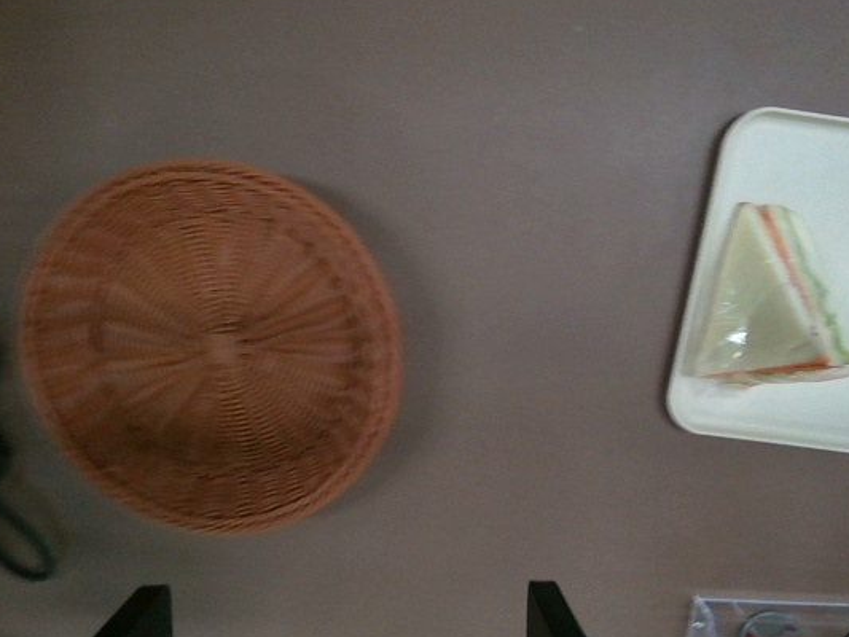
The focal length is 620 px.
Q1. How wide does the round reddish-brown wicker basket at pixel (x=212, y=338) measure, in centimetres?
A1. The round reddish-brown wicker basket at pixel (x=212, y=338): about 29.3 centimetres.

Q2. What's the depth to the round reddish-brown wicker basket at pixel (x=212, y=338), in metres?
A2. Roughly 0.515 metres from the viewpoint.

